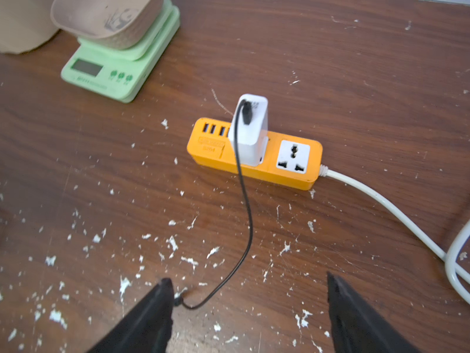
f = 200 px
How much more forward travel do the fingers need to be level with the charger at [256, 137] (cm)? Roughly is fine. 12
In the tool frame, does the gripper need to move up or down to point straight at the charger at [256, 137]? up
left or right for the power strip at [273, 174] right
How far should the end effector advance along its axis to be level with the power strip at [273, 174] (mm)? 143
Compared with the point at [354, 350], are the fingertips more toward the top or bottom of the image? top
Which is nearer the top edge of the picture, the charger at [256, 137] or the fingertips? the charger at [256, 137]
